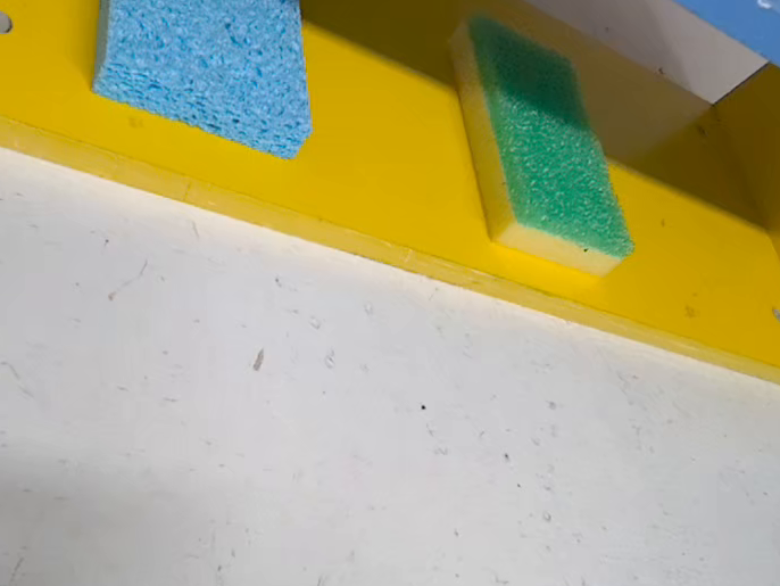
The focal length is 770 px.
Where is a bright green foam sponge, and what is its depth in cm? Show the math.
Location: (534, 145)
Opposite edges: (490, 19), (570, 266)
Size in pixels = sqrt((570 - 490)^2 + (266 - 19)^2) = 260 px
Actual size ≈ 11.8 cm
Depth = focal length * actual size / size in pixels = 770 * 11.8 / 260 = 34.9 cm
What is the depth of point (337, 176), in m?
0.294
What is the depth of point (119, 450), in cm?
21.5
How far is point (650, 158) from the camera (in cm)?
43.7
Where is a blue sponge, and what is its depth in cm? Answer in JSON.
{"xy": [201, 21], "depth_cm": 27.0}
